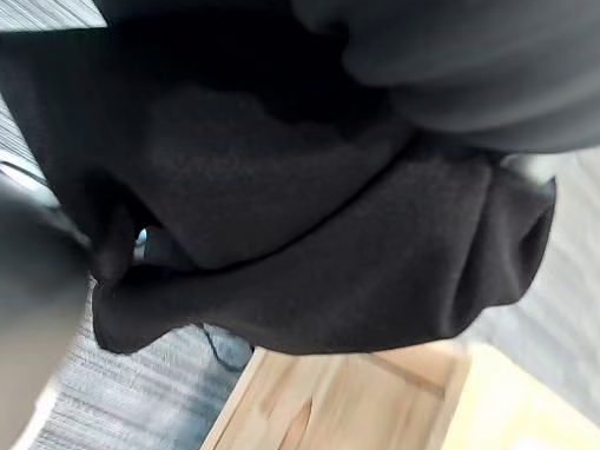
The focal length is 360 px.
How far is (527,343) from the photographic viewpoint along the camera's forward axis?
3.505 feet

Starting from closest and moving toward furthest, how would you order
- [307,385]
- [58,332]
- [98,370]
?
[58,332]
[307,385]
[98,370]

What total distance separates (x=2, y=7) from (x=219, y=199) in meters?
0.727

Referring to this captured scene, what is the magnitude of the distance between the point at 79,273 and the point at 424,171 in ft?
0.333

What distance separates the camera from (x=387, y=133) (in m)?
0.070

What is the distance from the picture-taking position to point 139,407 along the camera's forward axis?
621 mm

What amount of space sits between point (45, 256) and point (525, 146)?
12.3cm

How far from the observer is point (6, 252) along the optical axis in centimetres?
9.2

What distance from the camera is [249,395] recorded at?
494 mm

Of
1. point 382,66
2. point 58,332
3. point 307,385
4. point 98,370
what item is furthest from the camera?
point 98,370

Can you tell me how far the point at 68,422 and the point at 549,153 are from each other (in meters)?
0.731

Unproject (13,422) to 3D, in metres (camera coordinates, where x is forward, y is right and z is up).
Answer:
(0.097, -0.080, -0.055)

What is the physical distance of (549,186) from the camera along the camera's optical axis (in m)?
0.084

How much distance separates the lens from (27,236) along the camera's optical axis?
0.097 metres

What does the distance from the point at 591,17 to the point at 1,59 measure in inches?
4.04

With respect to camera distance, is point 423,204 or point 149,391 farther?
point 149,391

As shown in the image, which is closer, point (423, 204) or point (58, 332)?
point (423, 204)

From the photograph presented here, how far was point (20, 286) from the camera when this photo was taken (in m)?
0.094

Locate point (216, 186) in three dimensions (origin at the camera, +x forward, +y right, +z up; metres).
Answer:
(0.067, -0.016, 0.007)

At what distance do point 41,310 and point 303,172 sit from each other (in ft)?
0.289

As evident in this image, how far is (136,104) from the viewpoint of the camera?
0.067 meters

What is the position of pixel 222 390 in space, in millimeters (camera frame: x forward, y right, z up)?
(685, -150, -316)

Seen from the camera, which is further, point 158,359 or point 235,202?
point 158,359
